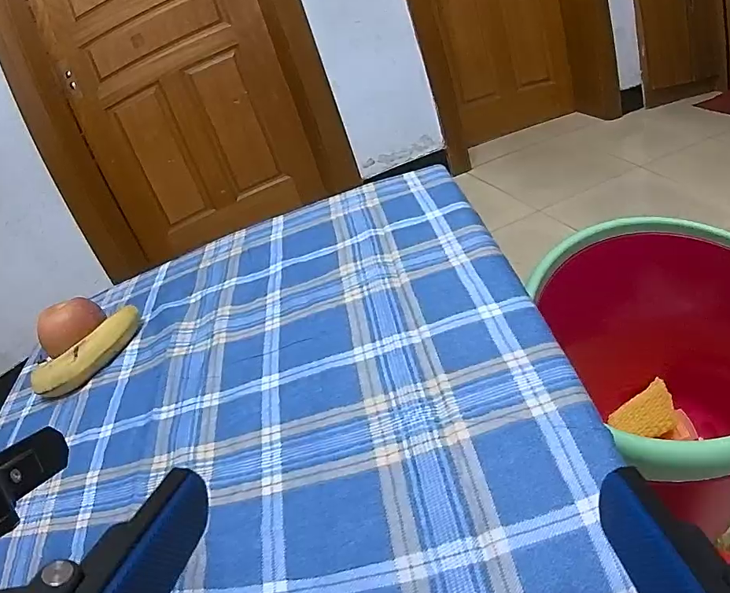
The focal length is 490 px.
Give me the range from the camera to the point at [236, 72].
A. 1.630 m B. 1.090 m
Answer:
A.
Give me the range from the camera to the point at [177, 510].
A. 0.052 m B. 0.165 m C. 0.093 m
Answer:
C.
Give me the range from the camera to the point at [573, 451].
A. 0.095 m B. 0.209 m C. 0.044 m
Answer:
B.
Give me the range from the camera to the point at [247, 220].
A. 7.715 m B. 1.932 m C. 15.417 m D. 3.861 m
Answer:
B.
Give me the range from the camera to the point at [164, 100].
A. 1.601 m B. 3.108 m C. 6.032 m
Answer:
A.
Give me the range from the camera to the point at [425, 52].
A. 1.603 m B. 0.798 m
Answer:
A.
